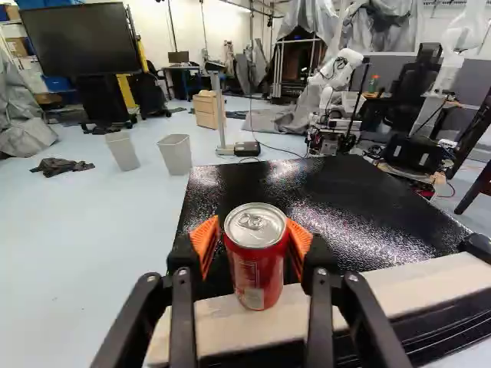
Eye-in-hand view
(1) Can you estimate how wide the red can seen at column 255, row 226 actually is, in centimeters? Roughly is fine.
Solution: Best guess: 5 cm.
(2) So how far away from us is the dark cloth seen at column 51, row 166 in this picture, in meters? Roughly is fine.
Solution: I'd estimate 2.05 m.
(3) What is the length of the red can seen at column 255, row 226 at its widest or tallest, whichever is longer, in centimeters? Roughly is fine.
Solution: Roughly 11 cm.
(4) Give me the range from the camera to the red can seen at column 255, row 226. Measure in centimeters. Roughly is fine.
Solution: The depth is 16 cm.
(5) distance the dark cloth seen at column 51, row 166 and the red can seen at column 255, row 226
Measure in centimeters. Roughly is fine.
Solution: Estimated: 302 cm.
